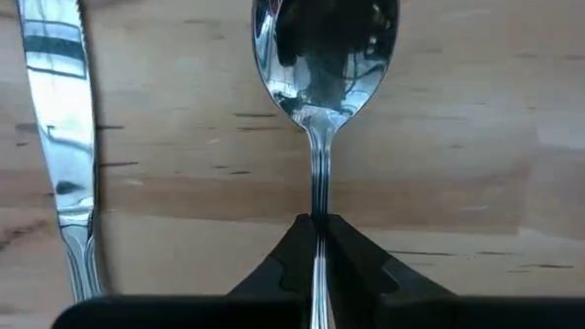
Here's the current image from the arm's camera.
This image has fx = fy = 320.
Tell me the distance from the camera to the spot at 507,184. Report lengths in m. 0.125m.
Tell me the distance from the camera to the spoon located at 325,51. Report lengths in m. 0.090m.
Tell me the distance from the camera to the knife located at 58,140. Report lengths in m. 0.111m.
